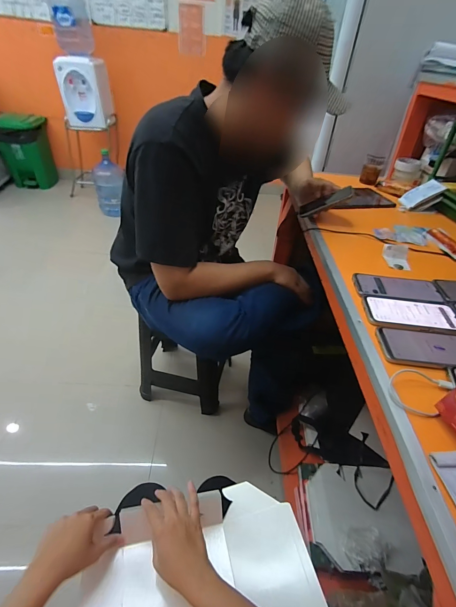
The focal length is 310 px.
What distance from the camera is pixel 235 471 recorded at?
1178 millimetres

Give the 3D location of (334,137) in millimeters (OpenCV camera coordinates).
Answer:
(426, -642, 1324)

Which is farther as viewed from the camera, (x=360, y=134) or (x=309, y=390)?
(x=360, y=134)

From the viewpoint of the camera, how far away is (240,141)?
2.679 ft

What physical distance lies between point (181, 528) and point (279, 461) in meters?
0.70

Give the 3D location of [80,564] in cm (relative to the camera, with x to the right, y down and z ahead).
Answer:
(-20.7, 36.7, 38.3)

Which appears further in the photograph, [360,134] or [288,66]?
[360,134]

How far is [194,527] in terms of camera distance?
406 mm

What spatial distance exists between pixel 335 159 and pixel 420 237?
648 mm

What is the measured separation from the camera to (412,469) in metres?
0.34

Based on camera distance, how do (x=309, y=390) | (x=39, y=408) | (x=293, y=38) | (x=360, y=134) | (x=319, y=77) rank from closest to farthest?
(x=293, y=38) → (x=319, y=77) → (x=309, y=390) → (x=360, y=134) → (x=39, y=408)

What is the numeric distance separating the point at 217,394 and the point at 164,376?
0.810 feet

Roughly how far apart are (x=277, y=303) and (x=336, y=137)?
2.809 feet

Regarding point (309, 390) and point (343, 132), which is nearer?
point (309, 390)

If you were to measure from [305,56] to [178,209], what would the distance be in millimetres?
388

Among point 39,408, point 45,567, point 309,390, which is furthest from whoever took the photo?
point 39,408

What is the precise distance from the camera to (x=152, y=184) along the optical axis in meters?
0.70

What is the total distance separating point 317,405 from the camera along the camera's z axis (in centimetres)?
108.8

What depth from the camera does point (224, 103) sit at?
73.3cm

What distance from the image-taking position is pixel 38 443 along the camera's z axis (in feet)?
6.30

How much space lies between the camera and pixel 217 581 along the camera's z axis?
35.2 cm

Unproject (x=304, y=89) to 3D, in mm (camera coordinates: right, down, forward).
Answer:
(169, -458, 745)

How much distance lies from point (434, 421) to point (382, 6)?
4.209 ft
